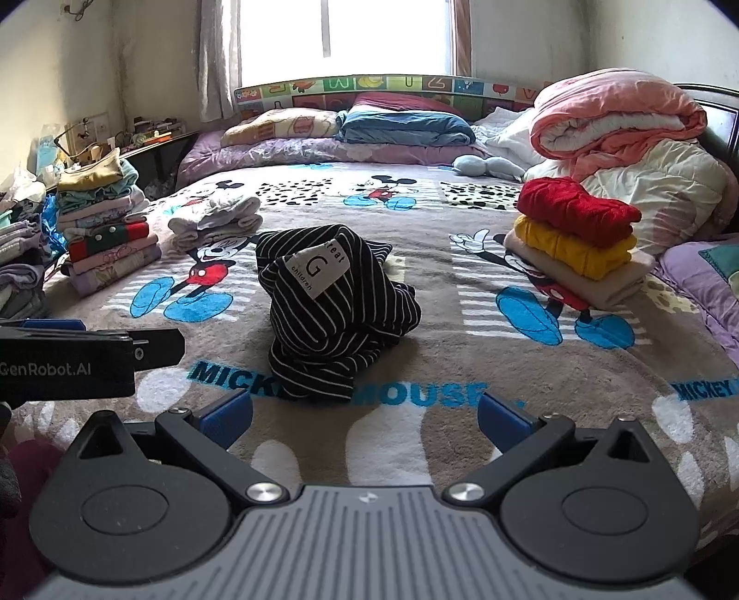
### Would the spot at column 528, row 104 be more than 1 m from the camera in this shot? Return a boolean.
True

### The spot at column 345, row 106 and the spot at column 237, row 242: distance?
1.32 m

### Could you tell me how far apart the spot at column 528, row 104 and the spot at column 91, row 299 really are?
2.00 m

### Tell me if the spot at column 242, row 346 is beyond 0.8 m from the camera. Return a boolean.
False

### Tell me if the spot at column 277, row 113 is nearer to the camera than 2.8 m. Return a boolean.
True

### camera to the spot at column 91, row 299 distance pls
0.50 m

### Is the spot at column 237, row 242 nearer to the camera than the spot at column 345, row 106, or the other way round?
The spot at column 237, row 242

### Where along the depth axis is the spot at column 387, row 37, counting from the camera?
1.43 m

